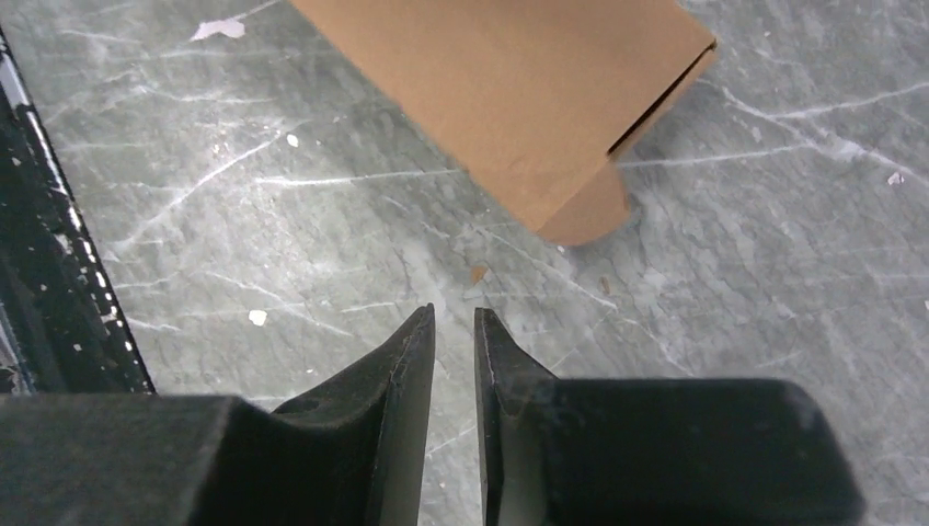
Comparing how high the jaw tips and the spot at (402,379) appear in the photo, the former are higher.
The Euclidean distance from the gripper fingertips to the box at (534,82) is 0.122 m.
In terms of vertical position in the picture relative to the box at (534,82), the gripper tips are further down.
